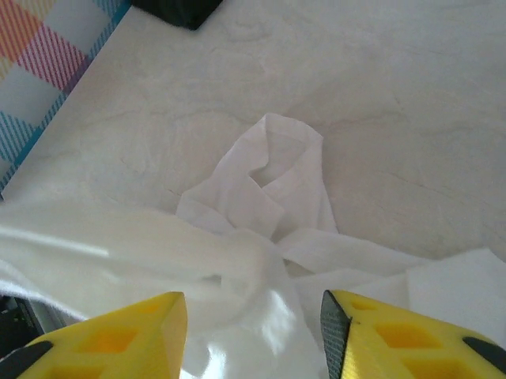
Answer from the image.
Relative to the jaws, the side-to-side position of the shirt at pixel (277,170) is 27 mm right.
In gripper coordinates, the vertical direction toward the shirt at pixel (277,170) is down.
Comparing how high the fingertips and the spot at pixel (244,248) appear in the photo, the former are lower.
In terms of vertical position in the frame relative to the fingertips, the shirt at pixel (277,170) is further up.
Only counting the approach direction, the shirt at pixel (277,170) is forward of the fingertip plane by 238 mm.
